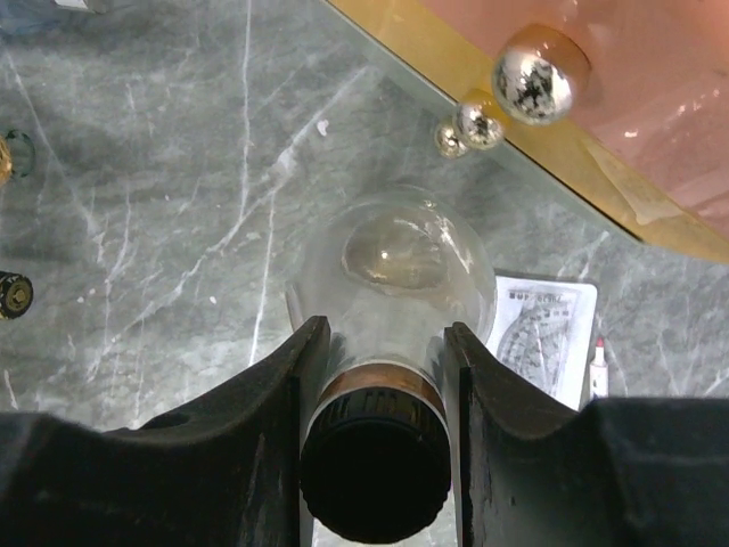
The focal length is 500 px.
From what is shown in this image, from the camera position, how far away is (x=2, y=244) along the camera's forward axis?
0.360m

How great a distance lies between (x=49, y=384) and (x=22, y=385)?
0.020m

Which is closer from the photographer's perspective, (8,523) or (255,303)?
(8,523)

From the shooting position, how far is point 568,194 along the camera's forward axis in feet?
0.767

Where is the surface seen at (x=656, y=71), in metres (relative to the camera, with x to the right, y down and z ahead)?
(0.059, -0.041, 0.094)

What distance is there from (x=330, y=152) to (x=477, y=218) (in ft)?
0.352

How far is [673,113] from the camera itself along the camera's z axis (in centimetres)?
10.4

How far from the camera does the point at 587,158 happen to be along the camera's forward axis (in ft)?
0.572

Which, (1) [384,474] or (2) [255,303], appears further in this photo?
(2) [255,303]

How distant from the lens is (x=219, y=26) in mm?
320

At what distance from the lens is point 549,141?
0.189m

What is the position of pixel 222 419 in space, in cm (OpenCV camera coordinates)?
(-2.1, 2.2, 7.7)

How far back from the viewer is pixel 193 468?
55 millimetres

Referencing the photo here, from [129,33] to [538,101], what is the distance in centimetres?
30.5

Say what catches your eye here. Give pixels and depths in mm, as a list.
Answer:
- cap [376,484]: 94 mm

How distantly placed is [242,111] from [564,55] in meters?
0.260

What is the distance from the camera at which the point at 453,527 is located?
0.376 m

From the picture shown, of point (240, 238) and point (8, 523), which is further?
point (240, 238)
